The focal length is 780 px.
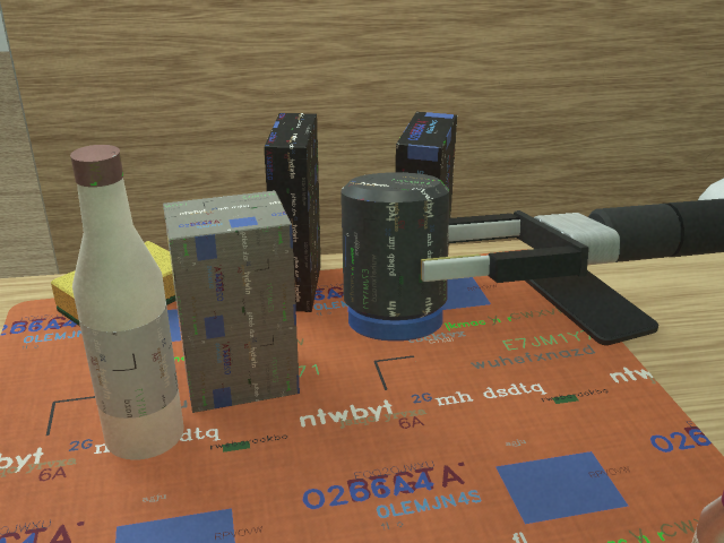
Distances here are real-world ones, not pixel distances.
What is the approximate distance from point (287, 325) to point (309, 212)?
0.457 ft

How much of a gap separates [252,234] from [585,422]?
30.1cm

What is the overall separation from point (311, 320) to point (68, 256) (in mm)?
591

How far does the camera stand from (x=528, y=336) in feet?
2.367

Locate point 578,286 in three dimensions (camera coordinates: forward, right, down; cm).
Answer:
(78.5, 21.9, 1.5)

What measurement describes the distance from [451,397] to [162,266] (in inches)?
12.48

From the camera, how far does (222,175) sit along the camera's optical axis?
45.37 inches

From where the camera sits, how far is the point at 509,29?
1115mm

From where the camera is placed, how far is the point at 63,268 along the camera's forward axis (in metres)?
1.184

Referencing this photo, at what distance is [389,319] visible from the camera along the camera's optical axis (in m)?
0.522

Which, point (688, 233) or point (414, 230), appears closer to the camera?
point (414, 230)

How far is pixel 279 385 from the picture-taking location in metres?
0.636

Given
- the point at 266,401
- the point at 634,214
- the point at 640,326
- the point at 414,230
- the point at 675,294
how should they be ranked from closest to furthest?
the point at 414,230
the point at 634,214
the point at 266,401
the point at 640,326
the point at 675,294

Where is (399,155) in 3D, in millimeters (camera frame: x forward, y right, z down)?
(677, 33, -101)

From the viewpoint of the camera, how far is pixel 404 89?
1133 mm

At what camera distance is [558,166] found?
1.236m

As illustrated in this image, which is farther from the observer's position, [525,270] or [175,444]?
[175,444]
